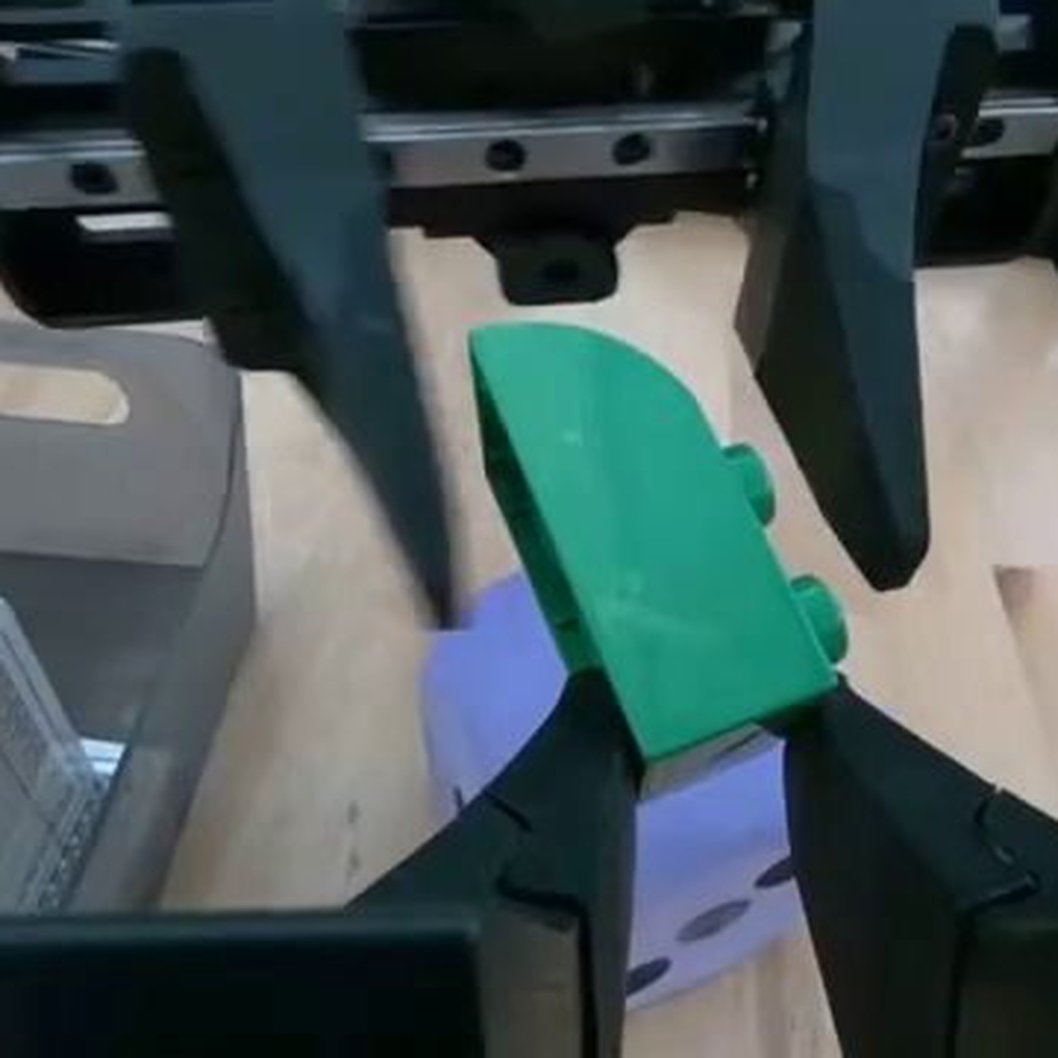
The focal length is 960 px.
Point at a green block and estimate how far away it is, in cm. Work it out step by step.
Location: (633, 504)
Opposite edges: (534, 324), (754, 730)
Size in the image = √((754 − 534)² + (730 − 324)²) = 462 px
Real size ≈ 4.6 cm
Distance = focal length × real size / size in the image = 960 × 4.6 / 462 = 9.6 cm
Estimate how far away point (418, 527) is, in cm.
10.1
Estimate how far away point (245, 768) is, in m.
0.26
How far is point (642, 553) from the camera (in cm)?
9.3
